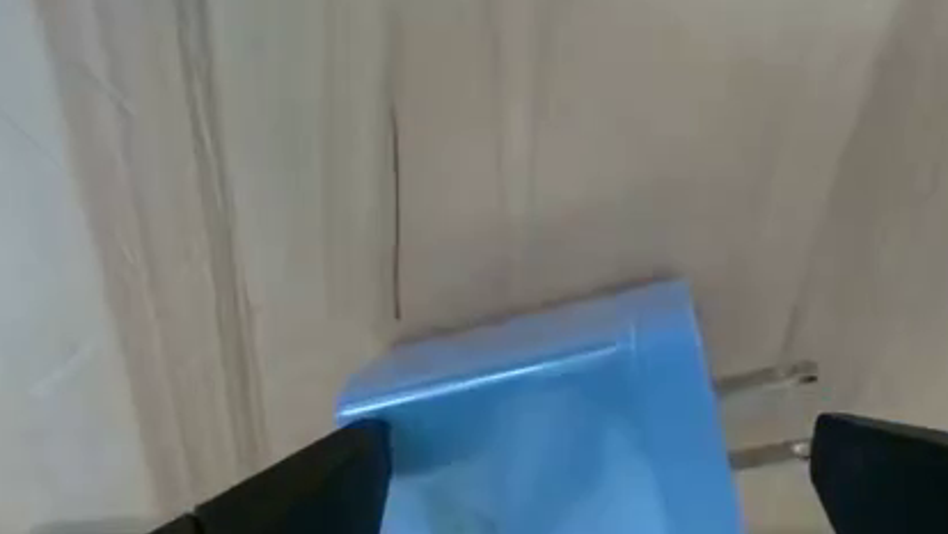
The pale blue charger block - up or down from the tool axis in the wrist image?
Down
